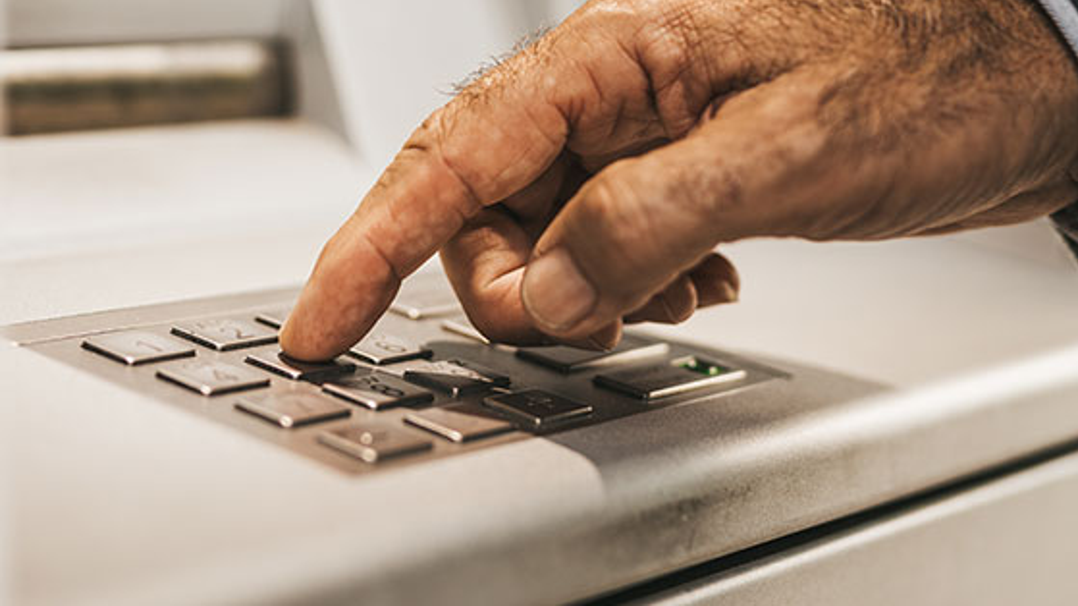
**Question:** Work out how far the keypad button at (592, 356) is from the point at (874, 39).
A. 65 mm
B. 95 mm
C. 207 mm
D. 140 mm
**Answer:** B.

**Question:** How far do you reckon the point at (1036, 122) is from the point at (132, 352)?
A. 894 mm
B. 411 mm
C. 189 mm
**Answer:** C.

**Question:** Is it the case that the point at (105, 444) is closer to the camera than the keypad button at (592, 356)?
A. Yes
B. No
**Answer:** A.

